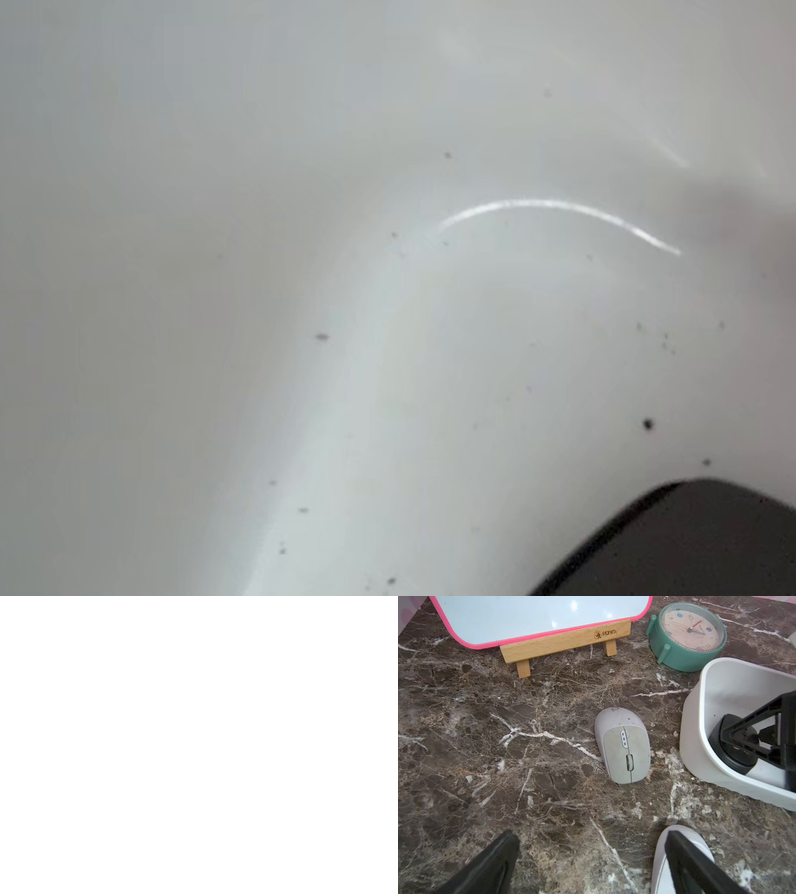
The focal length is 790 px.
Looking through the camera, the spot at pixel column 695, row 276 is about 0.109 m away.
The camera sees the spot at pixel column 377, row 412 at a depth of 0.130 m.
Relative to the camera, the spot at pixel column 649, row 222 sits at a depth of 0.113 m.
The spot at pixel column 525, row 183 appears at a camera distance of 0.121 m.
The image puts the spot at pixel column 464, row 474 at a depth of 0.123 m.
The camera's distance to the spot at pixel column 745, row 430 comes out to 0.104 m.
The camera's distance to the spot at pixel column 346, row 448 comes out to 0.132 m.
